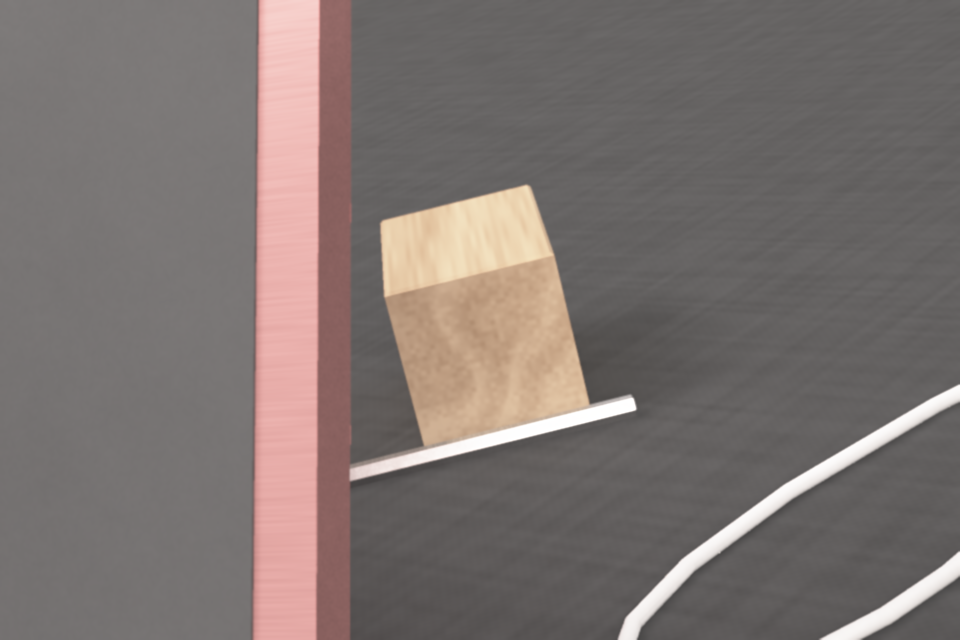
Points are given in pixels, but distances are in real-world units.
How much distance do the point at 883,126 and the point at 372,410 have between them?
0.731 ft

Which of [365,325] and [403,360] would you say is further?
[365,325]

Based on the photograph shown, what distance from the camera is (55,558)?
263 millimetres

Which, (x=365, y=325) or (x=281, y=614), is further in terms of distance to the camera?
(x=365, y=325)

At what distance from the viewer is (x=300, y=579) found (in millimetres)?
246

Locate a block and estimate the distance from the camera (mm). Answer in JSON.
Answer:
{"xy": [479, 315], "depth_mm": 461}

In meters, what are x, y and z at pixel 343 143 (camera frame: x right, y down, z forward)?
(-0.017, -0.023, 0.259)

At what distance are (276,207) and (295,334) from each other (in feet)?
0.055

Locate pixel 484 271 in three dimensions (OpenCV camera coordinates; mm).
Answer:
(1, -11, 458)

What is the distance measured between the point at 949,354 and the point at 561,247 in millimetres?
172

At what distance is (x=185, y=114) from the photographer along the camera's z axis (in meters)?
0.263

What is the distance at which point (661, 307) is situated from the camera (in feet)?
1.747

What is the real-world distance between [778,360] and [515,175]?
23.5cm

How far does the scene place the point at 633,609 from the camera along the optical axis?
377mm

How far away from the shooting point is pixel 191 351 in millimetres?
257

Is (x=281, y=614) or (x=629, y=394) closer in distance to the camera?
(x=281, y=614)

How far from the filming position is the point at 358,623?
0.399 m

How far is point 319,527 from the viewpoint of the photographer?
0.810ft
